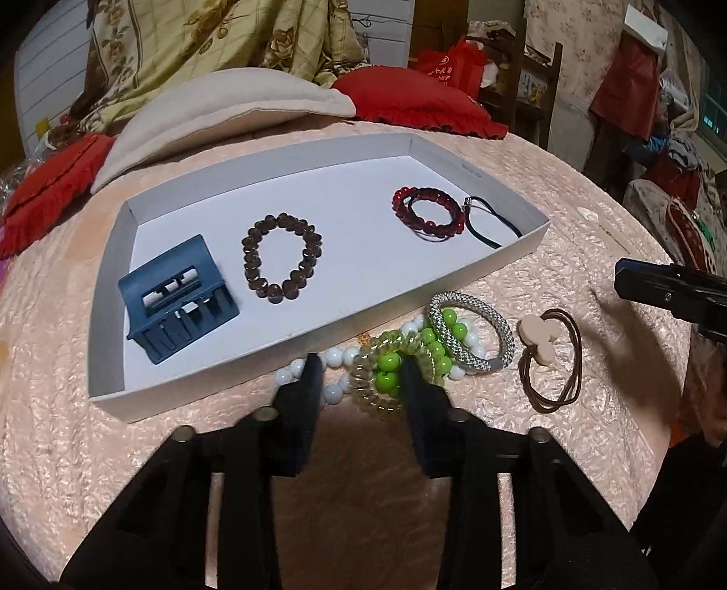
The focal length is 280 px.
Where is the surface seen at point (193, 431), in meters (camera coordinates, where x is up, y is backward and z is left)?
(-0.039, -0.065, 0.049)

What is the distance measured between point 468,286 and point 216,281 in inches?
6.08

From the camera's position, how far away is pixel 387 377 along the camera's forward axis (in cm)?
12.1

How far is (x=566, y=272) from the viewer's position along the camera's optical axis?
19.9 cm

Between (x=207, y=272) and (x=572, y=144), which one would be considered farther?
(x=572, y=144)

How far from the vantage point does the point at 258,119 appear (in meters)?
0.326

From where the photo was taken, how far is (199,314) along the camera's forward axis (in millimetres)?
129

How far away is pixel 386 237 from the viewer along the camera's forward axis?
0.669 ft

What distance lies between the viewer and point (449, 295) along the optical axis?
0.158 metres

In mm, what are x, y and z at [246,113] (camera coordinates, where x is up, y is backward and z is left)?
(256, -305, 158)

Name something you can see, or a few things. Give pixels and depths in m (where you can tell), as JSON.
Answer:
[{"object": "silver braided bangle", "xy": [472, 331]}, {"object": "red bead bracelet", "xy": [430, 213]}, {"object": "white tray", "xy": [500, 258], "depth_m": 0.173}, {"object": "brown bead bracelet", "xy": [282, 256]}, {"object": "brown hair tie", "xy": [556, 358]}, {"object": "clear spiral hair tie", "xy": [363, 368]}]

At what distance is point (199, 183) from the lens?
22.2 cm

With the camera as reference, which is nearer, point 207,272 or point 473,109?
point 207,272

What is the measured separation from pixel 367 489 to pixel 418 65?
4.905 ft

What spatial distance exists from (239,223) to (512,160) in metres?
0.432

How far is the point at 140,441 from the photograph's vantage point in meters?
0.096

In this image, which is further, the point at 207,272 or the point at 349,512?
the point at 207,272

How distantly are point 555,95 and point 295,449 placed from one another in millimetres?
1700
